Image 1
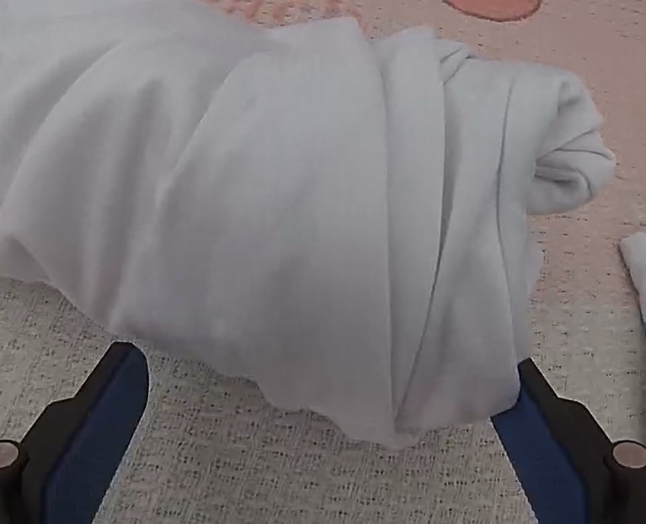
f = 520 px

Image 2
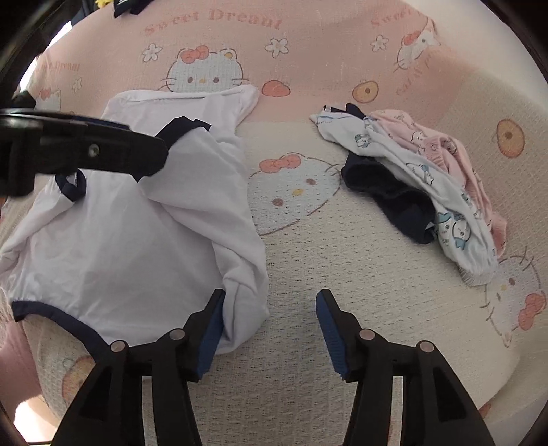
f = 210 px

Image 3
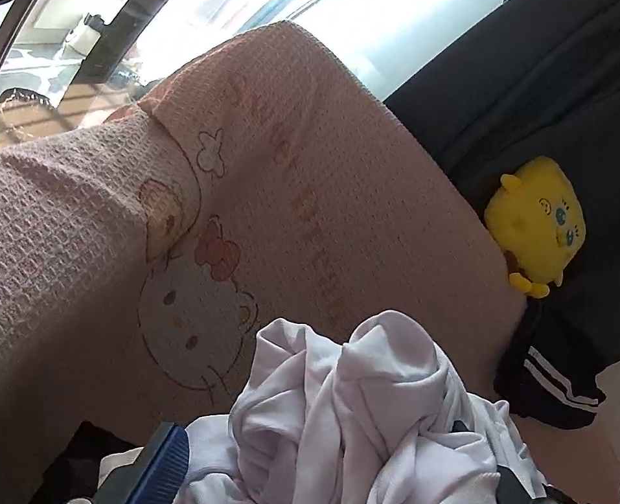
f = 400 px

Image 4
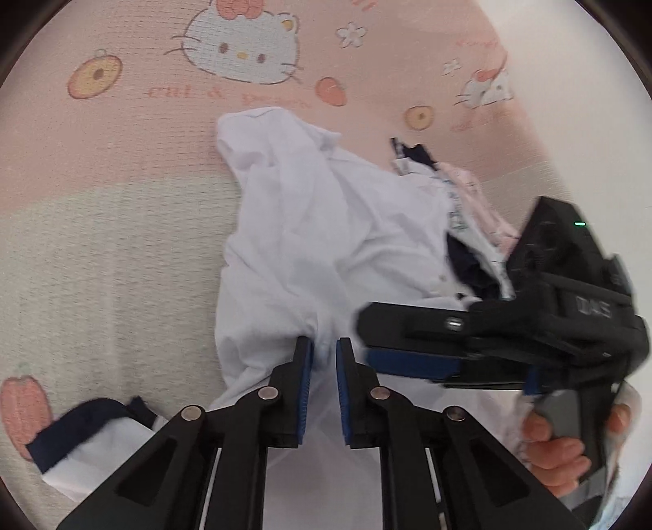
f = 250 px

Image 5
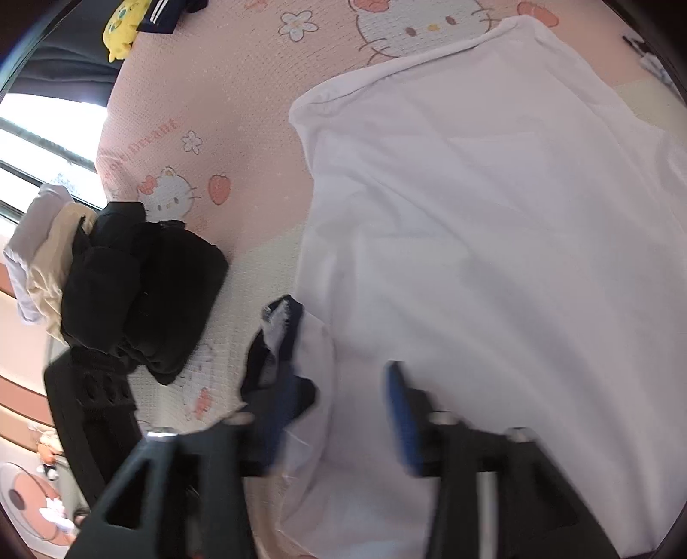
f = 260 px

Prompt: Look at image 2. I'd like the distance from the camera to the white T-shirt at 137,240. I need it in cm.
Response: 12.4 cm

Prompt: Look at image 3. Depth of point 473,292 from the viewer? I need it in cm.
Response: 45.8 cm

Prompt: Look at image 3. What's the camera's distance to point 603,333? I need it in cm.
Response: 53.6 cm

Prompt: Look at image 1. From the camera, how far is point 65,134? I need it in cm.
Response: 9.2 cm

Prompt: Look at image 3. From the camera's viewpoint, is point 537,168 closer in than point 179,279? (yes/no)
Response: no

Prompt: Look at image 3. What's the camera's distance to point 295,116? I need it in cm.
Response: 40.5 cm

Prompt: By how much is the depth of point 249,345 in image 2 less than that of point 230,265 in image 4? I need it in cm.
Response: 3.4 cm

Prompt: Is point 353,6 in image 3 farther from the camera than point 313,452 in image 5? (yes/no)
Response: yes

